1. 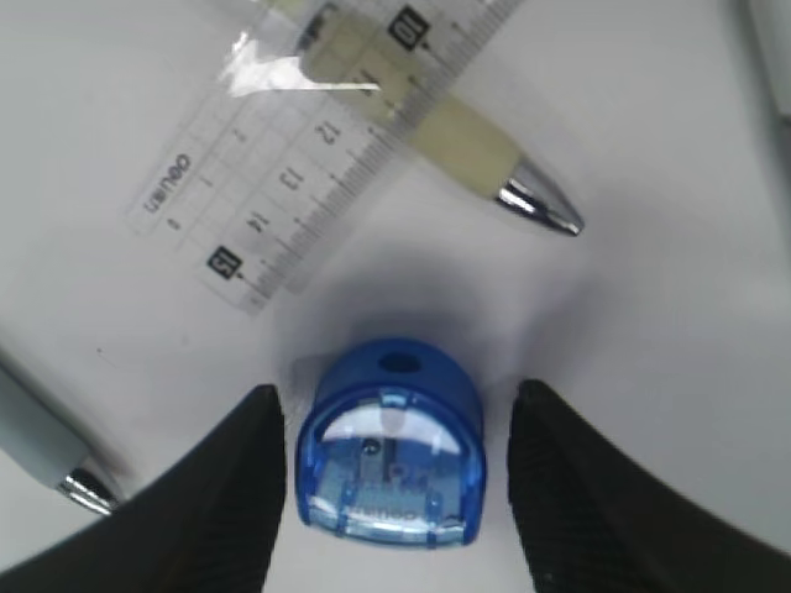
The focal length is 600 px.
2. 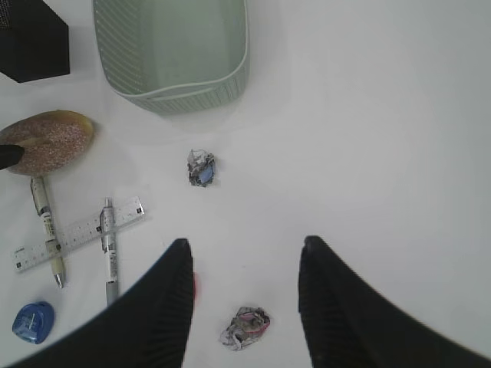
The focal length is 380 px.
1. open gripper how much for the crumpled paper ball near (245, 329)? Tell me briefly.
Around 3.3 cm across.
